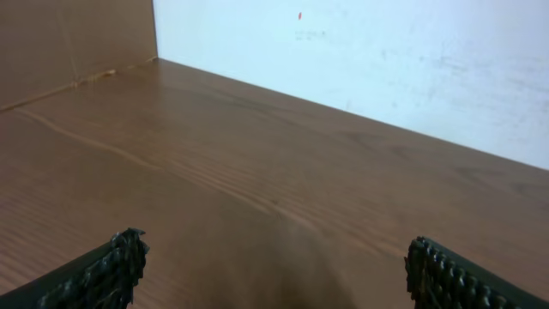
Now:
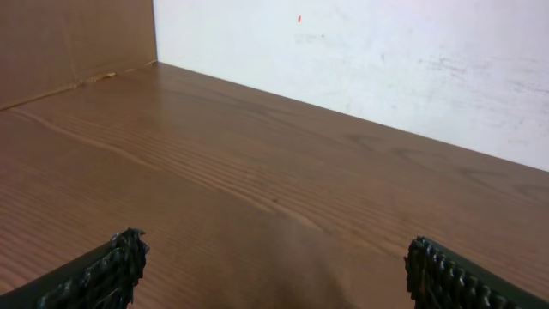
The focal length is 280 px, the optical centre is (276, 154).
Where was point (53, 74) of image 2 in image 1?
[54, 73]
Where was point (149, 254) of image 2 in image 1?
[150, 255]
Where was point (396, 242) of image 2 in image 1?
[393, 242]
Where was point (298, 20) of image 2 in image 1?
[299, 17]
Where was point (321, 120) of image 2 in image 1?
[321, 118]
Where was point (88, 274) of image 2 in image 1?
on the gripper
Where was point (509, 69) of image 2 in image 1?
[511, 68]
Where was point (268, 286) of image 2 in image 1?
[266, 287]
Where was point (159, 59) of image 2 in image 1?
[160, 55]
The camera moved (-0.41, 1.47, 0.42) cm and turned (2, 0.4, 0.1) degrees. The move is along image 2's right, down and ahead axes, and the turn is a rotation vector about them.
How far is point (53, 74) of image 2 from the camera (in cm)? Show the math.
Same point in image 1: (54, 73)
Lens distortion: small
Without the rotation = (54, 73) rotated by (-2, -0.4, -0.1) degrees = (53, 83)
Disparity in y = 83 − 74 = 9 px, too small to triangulate
Depth ≈ 49.4 cm
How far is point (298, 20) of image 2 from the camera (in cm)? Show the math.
Same point in image 1: (299, 17)
Lens distortion: small
Without the rotation = (299, 17) rotated by (-2, -0.4, -0.1) degrees = (296, 29)
Disparity in y = 29 − 20 = 9 px, too small to triangulate
Depth ≈ 55.4 cm
